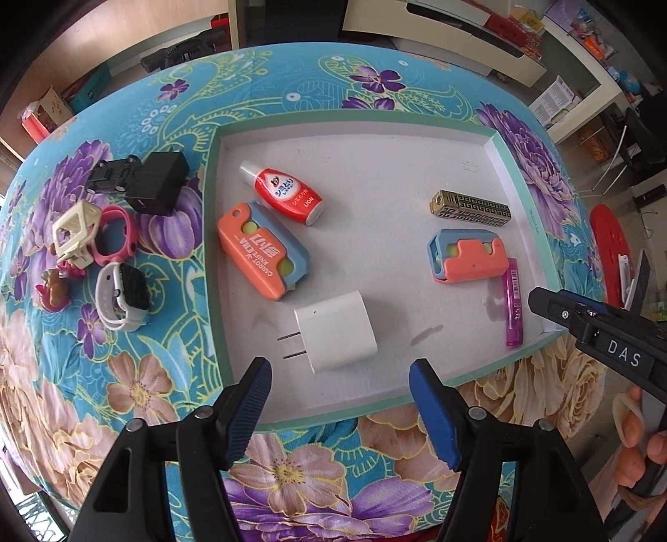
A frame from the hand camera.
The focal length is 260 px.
width check, the white charger seen at (333, 332) vs 90 mm: is it wider
Return a boolean.
=> False
Is it the watches seen at (120, 302) or the tray seen at (354, 129) that's closer to the camera?
=> The watches
The white charger seen at (333, 332) is how far from the camera?
=> 150 mm
